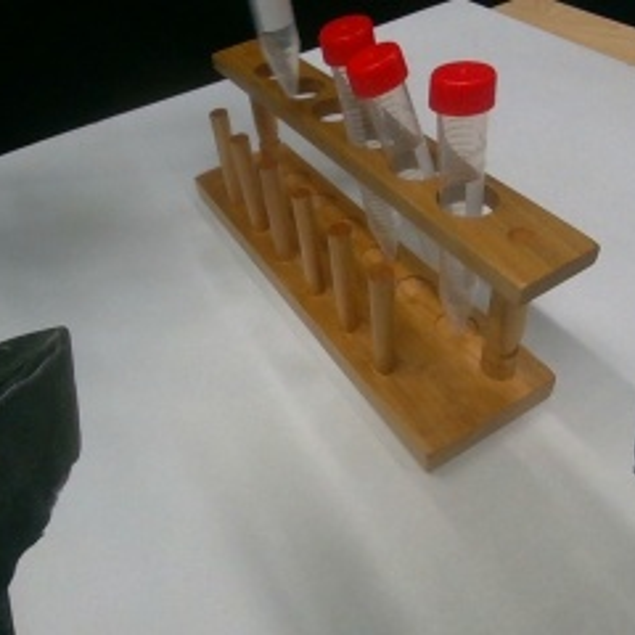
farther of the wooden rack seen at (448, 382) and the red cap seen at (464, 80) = The wooden rack
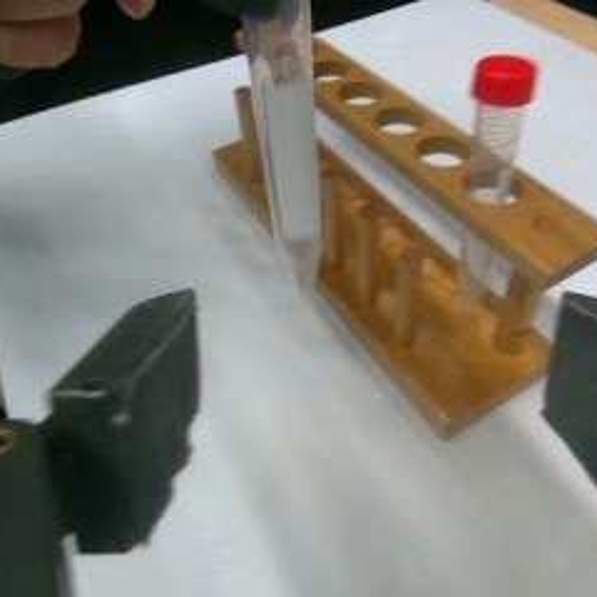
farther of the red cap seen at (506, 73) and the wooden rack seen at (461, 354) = The wooden rack
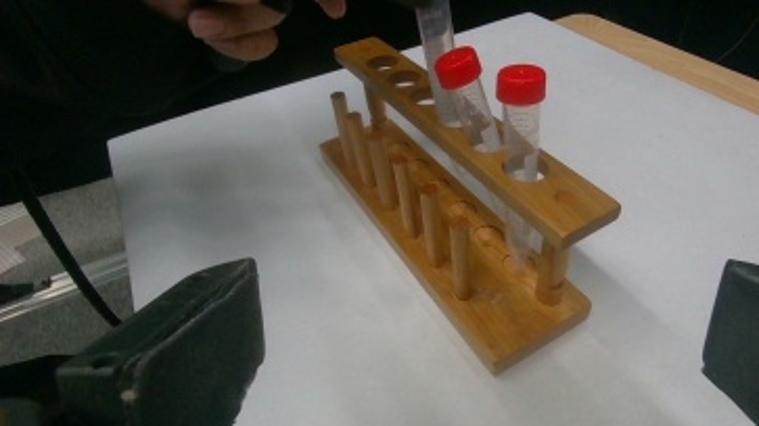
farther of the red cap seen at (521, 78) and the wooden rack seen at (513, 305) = The wooden rack
